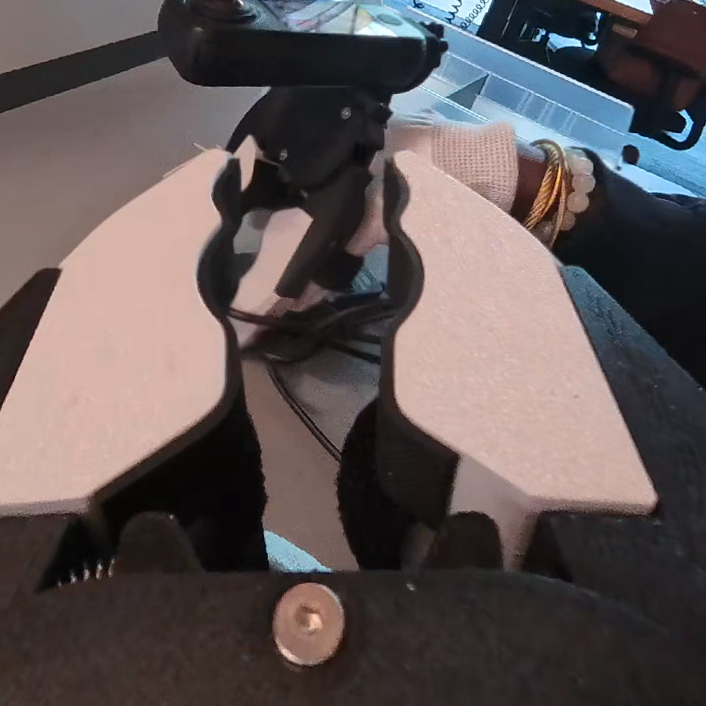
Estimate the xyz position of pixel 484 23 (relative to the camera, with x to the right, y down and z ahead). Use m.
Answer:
(0.395, -0.976, 1.642)

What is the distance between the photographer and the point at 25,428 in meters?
0.072

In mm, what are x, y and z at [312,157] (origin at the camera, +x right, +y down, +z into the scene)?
(-19, -93, 269)

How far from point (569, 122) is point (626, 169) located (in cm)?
8.3

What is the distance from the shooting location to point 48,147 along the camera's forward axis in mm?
389

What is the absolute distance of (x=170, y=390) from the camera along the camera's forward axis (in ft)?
0.250

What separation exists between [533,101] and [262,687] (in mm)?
652

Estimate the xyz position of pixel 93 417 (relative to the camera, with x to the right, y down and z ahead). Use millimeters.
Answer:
(-30, 6, 73)

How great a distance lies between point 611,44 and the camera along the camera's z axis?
190.5 cm

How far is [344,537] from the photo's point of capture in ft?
0.928

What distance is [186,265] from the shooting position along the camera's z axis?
0.092 meters

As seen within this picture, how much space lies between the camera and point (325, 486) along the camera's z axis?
29.5cm

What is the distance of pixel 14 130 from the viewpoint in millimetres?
390

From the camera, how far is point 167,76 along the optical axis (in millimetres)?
517
